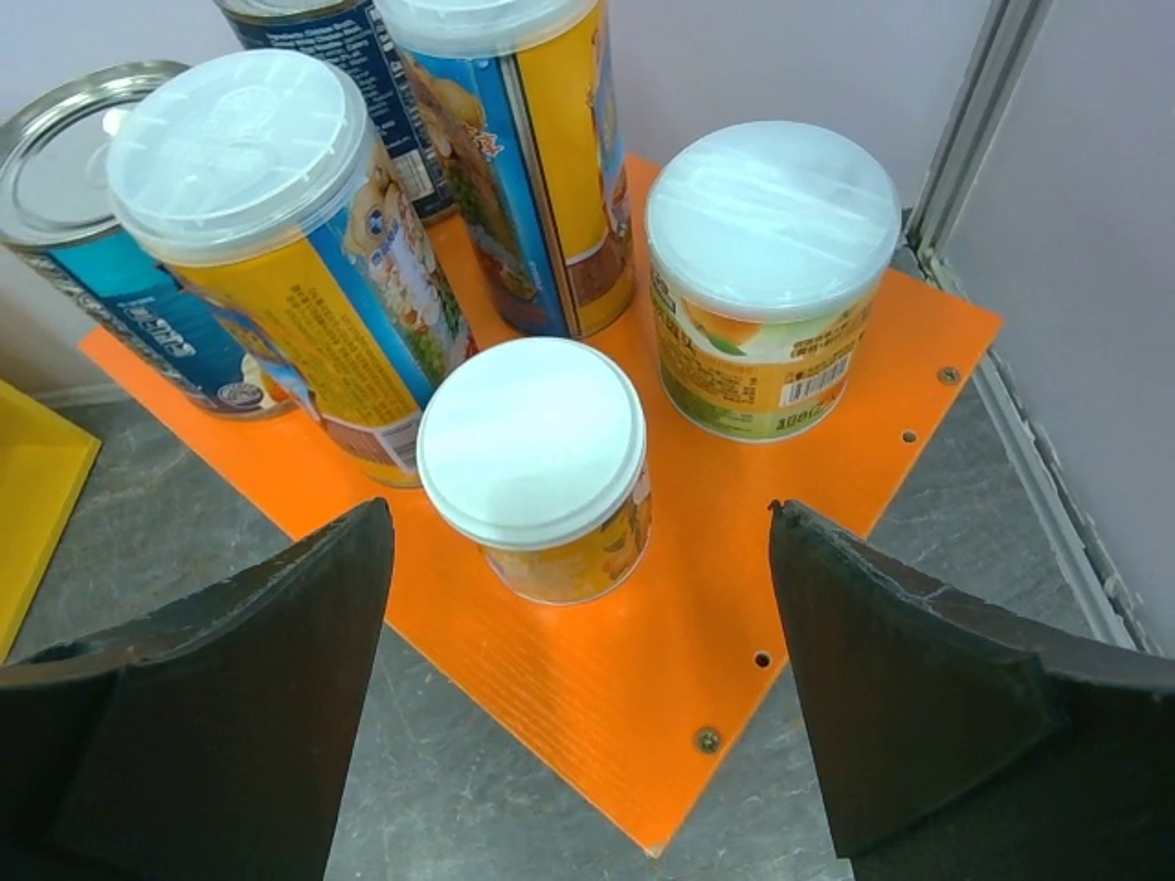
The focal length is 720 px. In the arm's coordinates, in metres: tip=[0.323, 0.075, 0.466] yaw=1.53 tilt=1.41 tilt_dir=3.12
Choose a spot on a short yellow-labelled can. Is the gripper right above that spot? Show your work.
Short yellow-labelled can: at (533, 432)
Spot straight below the gripper: (628, 650)
Offset right in the image ≈ -0.018 m
Offset up in the image ≈ 0.043 m
Image right, in the arm's axes = (cos(yaw), sin(yaw)) = (cos(1.53), sin(1.53)) = (0.041, 0.999)
Image up, in the arm's axes = (-sin(yaw), cos(yaw)) = (-0.999, 0.041)
Move = offset right · image right + offset up · image up = -0.018 · (0.041, 0.999) + 0.043 · (-0.999, 0.041) = (-0.044, -0.016) m
Target = tip + move = (0.323, 0.075) + (-0.044, -0.016) = (0.279, 0.059) m
Distance to move = √((-0.044)² + (-0.016)²) = 0.047 m
Lined up (within 0.02 m)? 0.047 ≥ 0.02, so no
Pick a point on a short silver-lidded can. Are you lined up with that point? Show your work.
Short silver-lidded can: at (59, 224)
Spot straight below the gripper: (628, 650)
Offset right in the image ≈ -0.161 m
Offset up in the image ≈ 0.108 m
Image right, in the arm's axes = (cos(yaw), sin(yaw)) = (cos(1.53), sin(1.53)) = (0.041, 0.999)
Image up, in the arm's axes = (-sin(yaw), cos(yaw)) = (-0.999, 0.041)
Move = offset right · image right + offset up · image up = -0.161 · (0.041, 0.999) + 0.108 · (-0.999, 0.041) = (-0.114, -0.156) m
Target = tip + move = (0.323, 0.075) + (-0.114, -0.156) = (0.209, -0.081) m
Distance to move = √((-0.114)² + (-0.156)²) = 0.193 m
Lined up (within 0.02 m)? 0.193 ≥ 0.02, so no
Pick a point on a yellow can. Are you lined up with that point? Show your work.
Yellow can: at (250, 173)
Spot straight below the gripper: (628, 650)
Offset right in the image ≈ -0.070 m
Offset up in the image ≈ 0.075 m
Image right, in the arm's axes = (cos(yaw), sin(yaw)) = (cos(1.53), sin(1.53)) = (0.041, 0.999)
Image up, in the arm's axes = (-sin(yaw), cos(yaw)) = (-0.999, 0.041)
Move = offset right · image right + offset up · image up = -0.070 · (0.041, 0.999) + 0.075 · (-0.999, 0.041) = (-0.078, -0.067) m
Target = tip + move = (0.323, 0.075) + (-0.078, -0.067) = (0.245, 0.008) m
Distance to move = √((-0.078)² + (-0.067)²) = 0.103 m
Lined up (within 0.02 m)? 0.103 ≥ 0.02, so no
